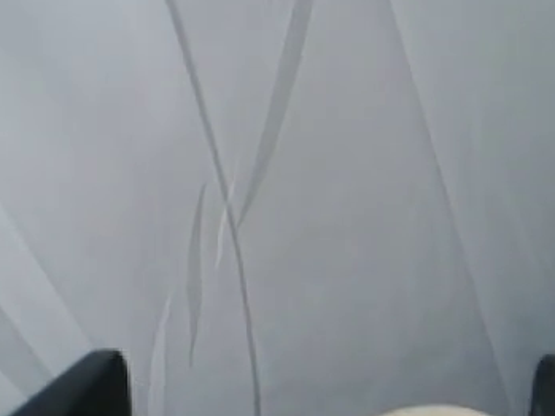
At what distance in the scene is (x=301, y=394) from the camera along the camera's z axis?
554 mm

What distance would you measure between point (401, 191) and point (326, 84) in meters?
0.095

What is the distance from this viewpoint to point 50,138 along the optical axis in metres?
0.447

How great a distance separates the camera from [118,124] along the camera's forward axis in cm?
45.2

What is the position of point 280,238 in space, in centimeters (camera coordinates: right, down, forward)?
(0.2, 2.0, 50.8)

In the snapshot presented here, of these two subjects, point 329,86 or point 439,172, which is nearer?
point 329,86

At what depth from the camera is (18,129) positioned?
44.2 cm

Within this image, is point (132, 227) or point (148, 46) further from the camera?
point (132, 227)

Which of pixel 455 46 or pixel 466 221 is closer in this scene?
pixel 455 46

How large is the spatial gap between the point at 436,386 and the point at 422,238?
0.124m

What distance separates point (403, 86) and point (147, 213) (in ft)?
0.584

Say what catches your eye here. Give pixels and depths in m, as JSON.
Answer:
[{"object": "backdrop", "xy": [296, 91], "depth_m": 0.472}]

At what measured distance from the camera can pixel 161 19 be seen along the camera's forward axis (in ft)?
1.429

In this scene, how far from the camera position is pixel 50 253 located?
0.475 m

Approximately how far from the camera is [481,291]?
0.569m

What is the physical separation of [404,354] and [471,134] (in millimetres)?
168

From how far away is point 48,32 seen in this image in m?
0.425

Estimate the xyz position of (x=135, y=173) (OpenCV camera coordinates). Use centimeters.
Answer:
(-8.3, -2.0, 46.6)
